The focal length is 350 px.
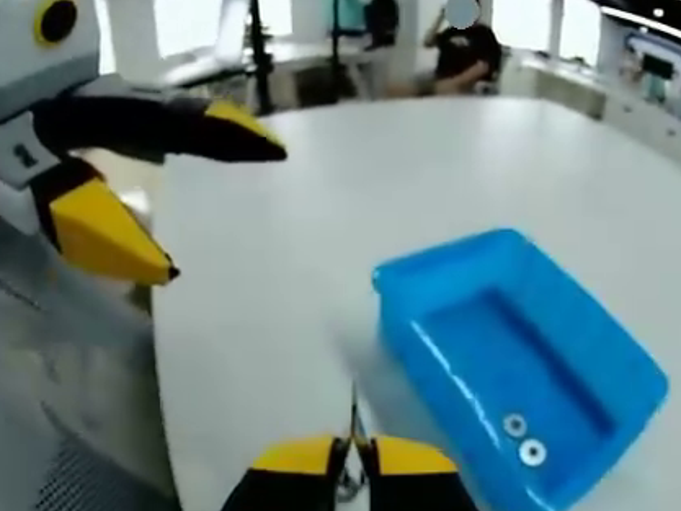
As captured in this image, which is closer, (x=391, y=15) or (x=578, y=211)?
(x=578, y=211)

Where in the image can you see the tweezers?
[355, 420]

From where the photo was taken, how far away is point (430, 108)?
706 millimetres

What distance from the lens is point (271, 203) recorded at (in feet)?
1.244

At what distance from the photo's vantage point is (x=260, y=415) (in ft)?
0.608

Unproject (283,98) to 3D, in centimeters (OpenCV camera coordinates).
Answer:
(-45.0, -122.6, 248.3)

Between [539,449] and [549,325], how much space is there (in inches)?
3.57

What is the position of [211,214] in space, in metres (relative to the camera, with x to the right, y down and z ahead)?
(-0.144, -0.046, 0.366)

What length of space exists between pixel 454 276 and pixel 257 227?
0.659 ft

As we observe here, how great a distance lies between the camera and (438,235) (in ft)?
1.058

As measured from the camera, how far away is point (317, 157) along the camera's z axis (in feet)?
1.563

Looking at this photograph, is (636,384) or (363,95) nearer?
(636,384)

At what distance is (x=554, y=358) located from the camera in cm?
19.9

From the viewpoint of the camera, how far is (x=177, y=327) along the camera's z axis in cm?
24.0

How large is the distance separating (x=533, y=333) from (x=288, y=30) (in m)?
4.107

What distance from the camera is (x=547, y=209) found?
0.364 meters

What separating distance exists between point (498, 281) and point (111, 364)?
292 mm
